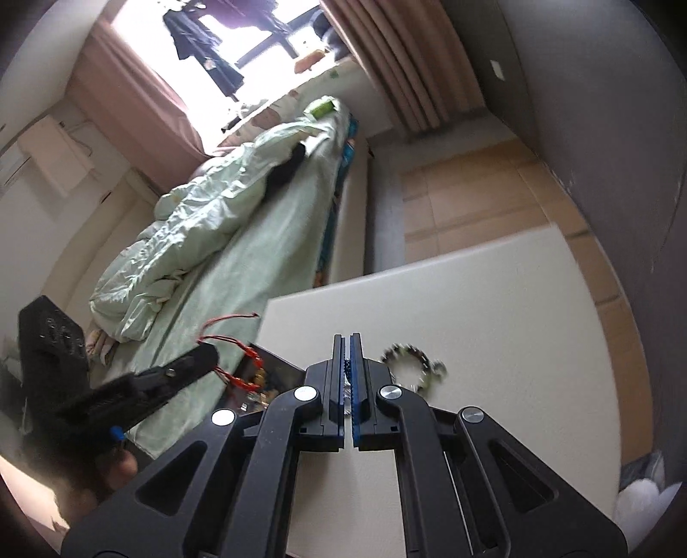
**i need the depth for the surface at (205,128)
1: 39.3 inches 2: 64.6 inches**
2: 64.6 inches

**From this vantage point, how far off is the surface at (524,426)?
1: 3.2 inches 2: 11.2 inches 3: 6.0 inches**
3: 6.0 inches

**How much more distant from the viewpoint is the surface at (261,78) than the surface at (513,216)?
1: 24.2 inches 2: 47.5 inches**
2: 47.5 inches

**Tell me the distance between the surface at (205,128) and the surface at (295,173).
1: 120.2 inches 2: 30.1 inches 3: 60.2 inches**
3: 60.2 inches

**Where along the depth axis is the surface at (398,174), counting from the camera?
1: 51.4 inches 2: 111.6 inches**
1: 51.4 inches

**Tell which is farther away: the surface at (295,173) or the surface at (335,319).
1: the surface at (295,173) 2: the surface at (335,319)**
1: the surface at (295,173)

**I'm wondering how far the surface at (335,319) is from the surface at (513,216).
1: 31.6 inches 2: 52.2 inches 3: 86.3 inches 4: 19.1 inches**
1: 31.6 inches

